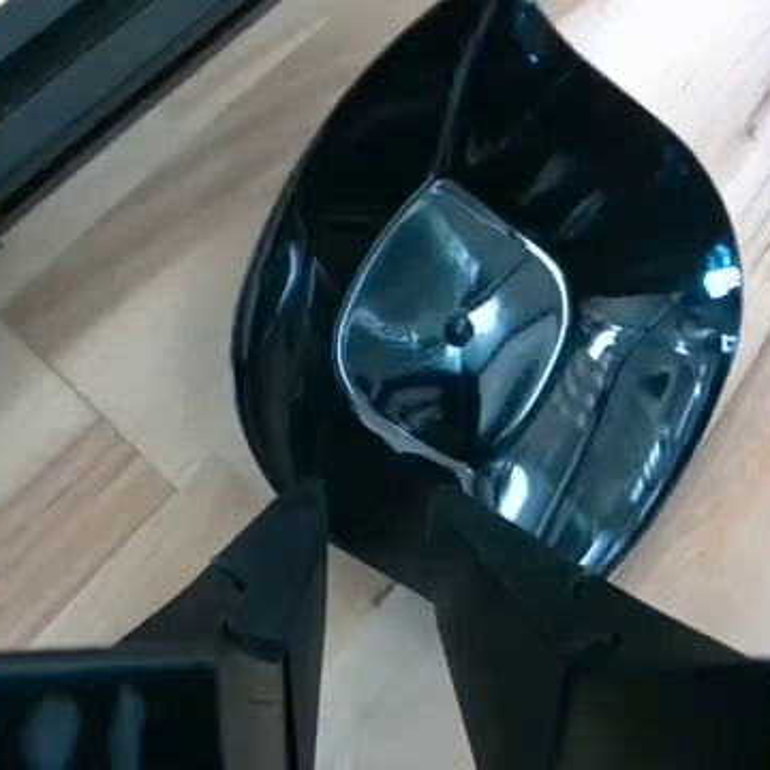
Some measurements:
How far in front of the end effector tip, along its axis, is the leaf-shaped plate at column 490, row 321?
0.027 metres.
need to line up on the leaf-shaped plate at column 490, row 321, how much each way
Right 0.020 metres, up 0.024 metres.
